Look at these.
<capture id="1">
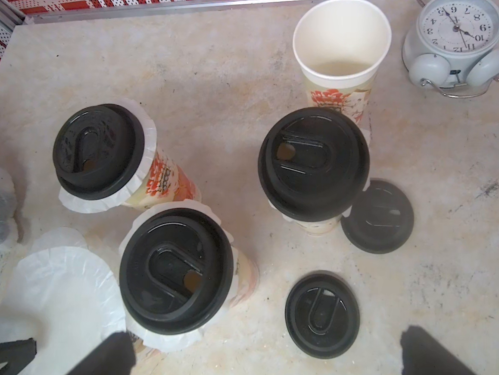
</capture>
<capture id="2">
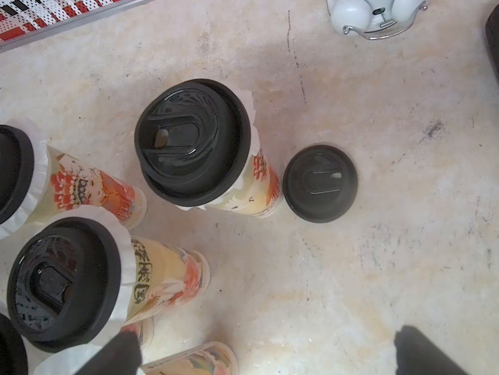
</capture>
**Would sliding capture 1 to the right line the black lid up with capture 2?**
No.

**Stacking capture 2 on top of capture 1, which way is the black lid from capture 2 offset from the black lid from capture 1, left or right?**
Left.

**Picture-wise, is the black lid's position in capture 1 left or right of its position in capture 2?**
Right.

